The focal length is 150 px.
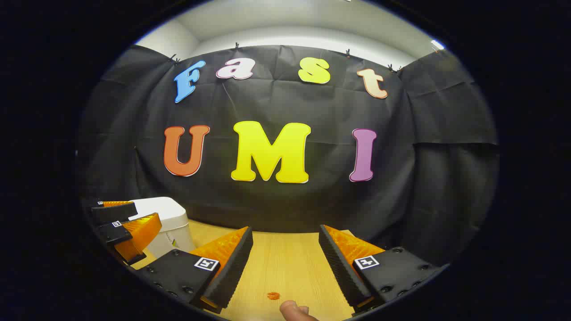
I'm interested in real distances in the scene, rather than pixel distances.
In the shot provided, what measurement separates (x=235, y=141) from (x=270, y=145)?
16.0 cm

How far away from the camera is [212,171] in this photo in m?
0.614

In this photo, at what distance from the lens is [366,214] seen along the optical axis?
68.7cm

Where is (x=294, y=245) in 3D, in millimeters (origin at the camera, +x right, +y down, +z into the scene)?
(39, 425, 572)

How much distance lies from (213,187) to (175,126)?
45.8cm

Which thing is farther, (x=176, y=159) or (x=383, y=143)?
(x=383, y=143)

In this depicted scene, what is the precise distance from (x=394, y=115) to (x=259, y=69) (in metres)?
0.893

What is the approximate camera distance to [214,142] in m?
0.614

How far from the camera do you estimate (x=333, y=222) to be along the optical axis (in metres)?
0.680

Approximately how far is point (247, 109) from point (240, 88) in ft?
0.534

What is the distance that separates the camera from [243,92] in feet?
2.042

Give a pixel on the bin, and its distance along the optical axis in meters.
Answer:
(171, 214), 0.274 meters

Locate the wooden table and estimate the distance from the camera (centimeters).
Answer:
(290, 258), 47.2 centimeters

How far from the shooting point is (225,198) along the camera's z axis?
627 mm

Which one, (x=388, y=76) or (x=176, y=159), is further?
(x=388, y=76)

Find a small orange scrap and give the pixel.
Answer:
(273, 295)

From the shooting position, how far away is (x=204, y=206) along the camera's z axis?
0.624m

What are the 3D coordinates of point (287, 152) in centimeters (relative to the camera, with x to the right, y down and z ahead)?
(0.5, -6.3, 61.6)

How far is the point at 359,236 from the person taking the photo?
0.696 metres

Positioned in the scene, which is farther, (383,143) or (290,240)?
(383,143)
